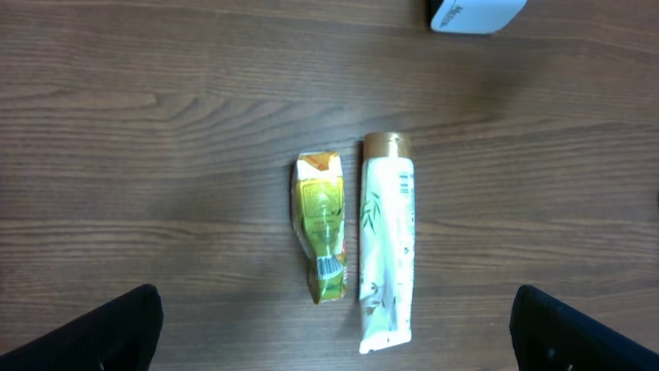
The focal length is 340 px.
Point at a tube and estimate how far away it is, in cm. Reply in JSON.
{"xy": [387, 170], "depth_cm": 30.9}
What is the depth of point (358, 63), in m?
0.36
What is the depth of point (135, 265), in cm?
31.4
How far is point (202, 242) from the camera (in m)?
0.33
